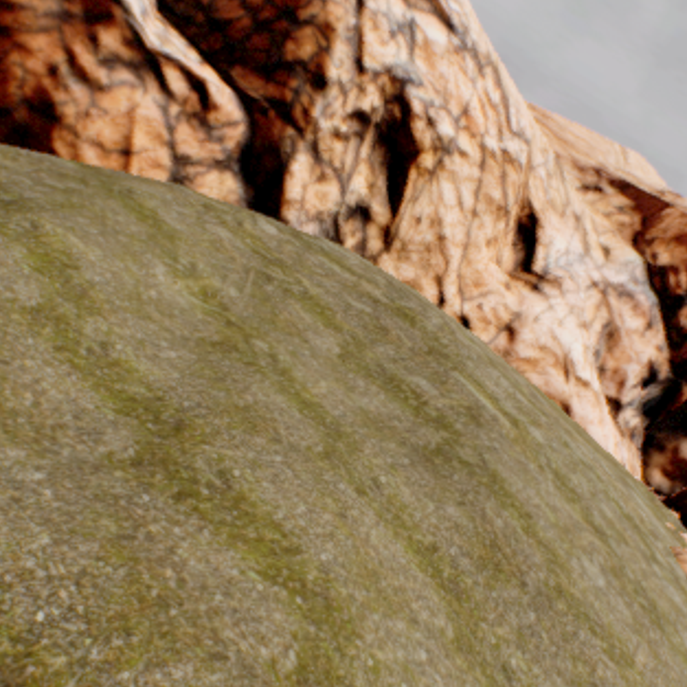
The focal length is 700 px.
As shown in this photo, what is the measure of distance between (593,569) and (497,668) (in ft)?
15.3

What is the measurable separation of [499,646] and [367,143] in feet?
59.6

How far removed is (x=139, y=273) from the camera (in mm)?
12703

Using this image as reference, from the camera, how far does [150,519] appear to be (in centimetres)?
671

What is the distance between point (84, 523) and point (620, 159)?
45.6 m

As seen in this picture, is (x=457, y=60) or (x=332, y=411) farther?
(x=457, y=60)

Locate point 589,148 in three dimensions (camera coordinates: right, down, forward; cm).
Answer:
(1561, -1206, 4459)

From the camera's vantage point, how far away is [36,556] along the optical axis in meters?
5.67

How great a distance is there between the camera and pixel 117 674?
4773 millimetres

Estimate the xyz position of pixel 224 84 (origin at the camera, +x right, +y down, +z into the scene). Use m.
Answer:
(-3.21, -7.18, 21.44)

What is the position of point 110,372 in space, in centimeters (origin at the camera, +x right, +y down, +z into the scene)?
(-297, 43, 948)

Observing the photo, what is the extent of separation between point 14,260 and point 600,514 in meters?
12.1

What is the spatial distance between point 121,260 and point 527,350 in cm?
2000

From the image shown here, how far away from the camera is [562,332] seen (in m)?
30.4

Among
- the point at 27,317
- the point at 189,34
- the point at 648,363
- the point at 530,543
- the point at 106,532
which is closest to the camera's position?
the point at 106,532

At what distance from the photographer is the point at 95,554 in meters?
5.93

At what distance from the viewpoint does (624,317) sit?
34362 mm

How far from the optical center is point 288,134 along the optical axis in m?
21.8

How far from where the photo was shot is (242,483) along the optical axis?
8.09 meters

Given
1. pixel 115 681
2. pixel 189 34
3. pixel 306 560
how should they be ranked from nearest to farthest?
pixel 115 681
pixel 306 560
pixel 189 34

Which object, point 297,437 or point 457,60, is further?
point 457,60

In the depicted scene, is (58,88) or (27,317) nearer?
(27,317)

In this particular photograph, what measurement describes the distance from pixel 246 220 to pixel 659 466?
27.5m
